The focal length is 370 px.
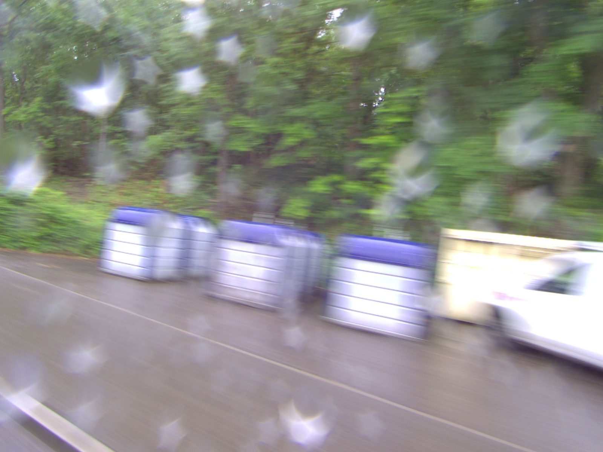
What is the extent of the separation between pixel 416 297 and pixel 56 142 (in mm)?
20187

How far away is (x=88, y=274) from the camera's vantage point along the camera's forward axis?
27.5ft

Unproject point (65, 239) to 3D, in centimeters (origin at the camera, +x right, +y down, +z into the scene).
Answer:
(-732, 40, 1112)

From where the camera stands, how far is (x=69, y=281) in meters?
7.25

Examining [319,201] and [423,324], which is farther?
[319,201]

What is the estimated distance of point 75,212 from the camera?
38.3 ft

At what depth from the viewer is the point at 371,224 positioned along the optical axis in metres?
14.9

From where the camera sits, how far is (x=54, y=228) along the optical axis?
1096cm

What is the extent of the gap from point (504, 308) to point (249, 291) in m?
4.93

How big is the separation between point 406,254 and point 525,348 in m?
3.03

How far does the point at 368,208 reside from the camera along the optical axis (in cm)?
1380

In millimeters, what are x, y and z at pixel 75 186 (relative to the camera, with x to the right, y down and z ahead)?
(-11282, -1894, 17994)

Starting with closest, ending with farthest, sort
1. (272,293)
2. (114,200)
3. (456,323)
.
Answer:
(272,293) → (456,323) → (114,200)

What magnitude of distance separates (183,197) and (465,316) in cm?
1157

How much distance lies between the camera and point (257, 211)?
1799 centimetres

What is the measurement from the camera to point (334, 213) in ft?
50.0

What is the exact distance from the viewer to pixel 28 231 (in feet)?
34.9

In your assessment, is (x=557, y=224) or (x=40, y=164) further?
(x=40, y=164)

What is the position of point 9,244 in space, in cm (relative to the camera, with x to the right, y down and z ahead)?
(-867, 53, 1052)

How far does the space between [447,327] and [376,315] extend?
2.79m

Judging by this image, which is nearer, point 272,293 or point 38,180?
point 272,293

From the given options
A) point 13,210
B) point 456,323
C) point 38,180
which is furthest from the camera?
point 38,180

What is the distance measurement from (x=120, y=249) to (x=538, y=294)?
860 centimetres
